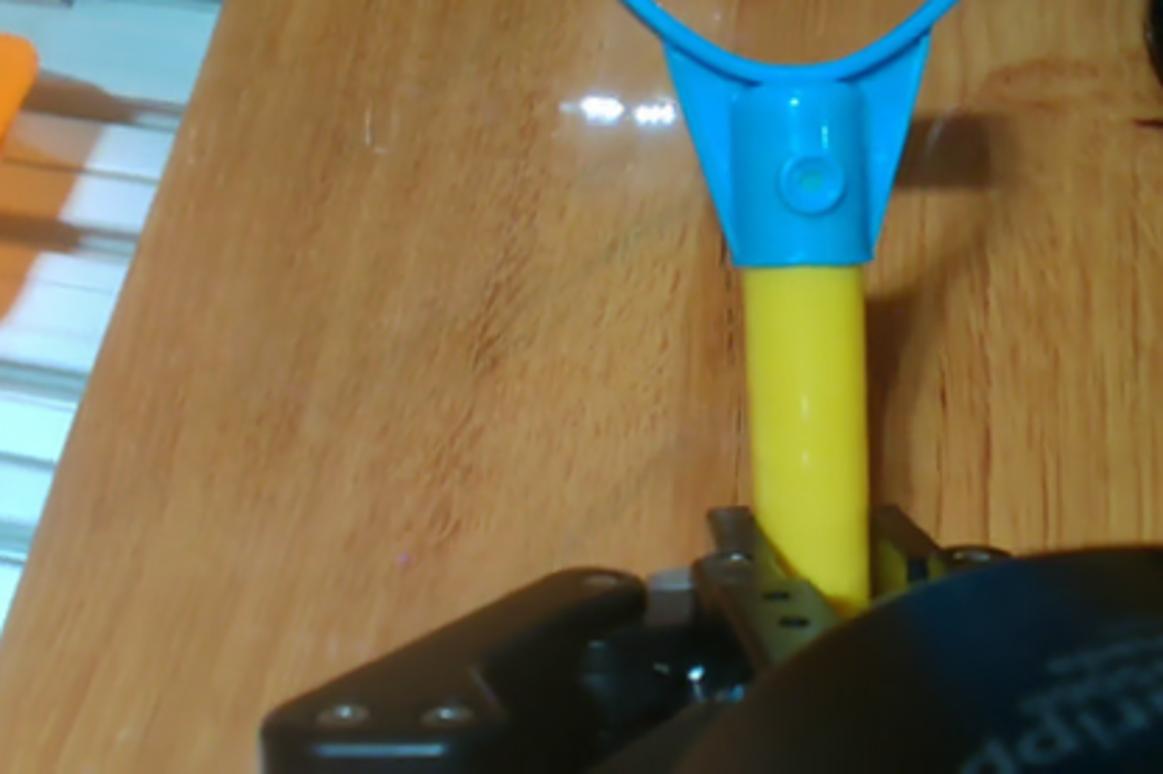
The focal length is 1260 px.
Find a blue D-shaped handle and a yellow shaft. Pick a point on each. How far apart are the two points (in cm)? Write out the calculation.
Blue D-shaped handle: pixel (800, 127), depth ≈ 16.2 cm
Yellow shaft: pixel (800, 300), depth ≈ 16.4 cm
Offset in the image plane ≈ 2.2 cm
Depth offset = 16.4 - 16.2 = 0.2 cm
Total distance = √(offset in the image plane² + depth offset²) = √(2.2² + 0.2²) = 2.2 cm
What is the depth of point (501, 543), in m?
0.33
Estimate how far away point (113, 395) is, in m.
0.36
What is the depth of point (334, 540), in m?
0.34
